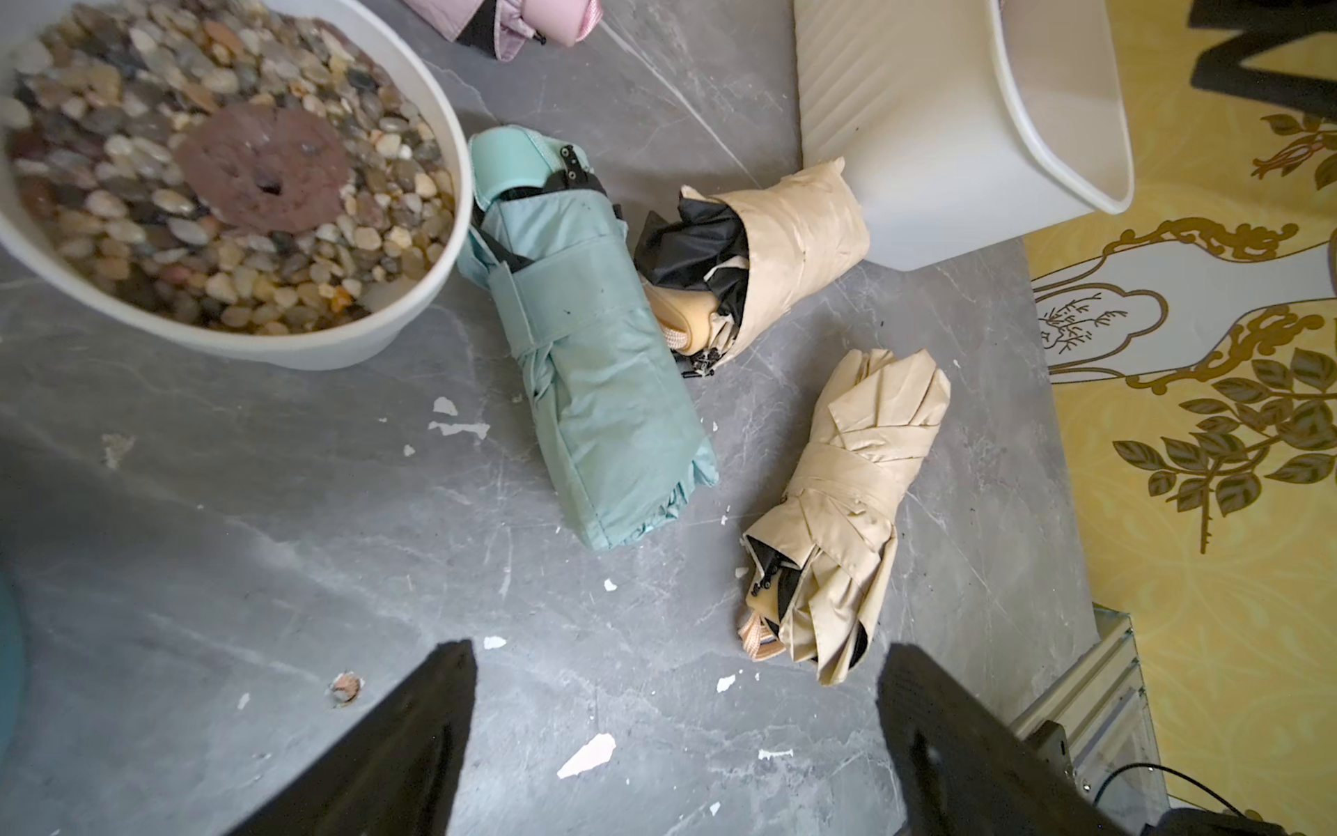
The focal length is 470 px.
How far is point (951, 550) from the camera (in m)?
0.372
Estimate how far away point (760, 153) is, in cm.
32.0
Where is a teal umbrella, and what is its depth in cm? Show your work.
Position in the image: (624, 442)
Endpoints: (513, 356), (646, 299)
Apparent size = √((646 - 513)² + (356 - 299)²) = 145 px
Physical size ≈ 5.8 cm
Depth = focal length × physical size / apparent size = 470 × 5.8 / 145 = 18.8 cm
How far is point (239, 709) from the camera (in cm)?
15.5
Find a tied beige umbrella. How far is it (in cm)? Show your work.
Position in the image: (819, 544)
Endpoints: (787, 649), (885, 349)
Apparent size = √((885 - 787)² + (649 - 349)²) = 316 px
Physical size ≈ 16.4 cm
Depth = focal length × physical size / apparent size = 470 × 16.4 / 316 = 24.4 cm
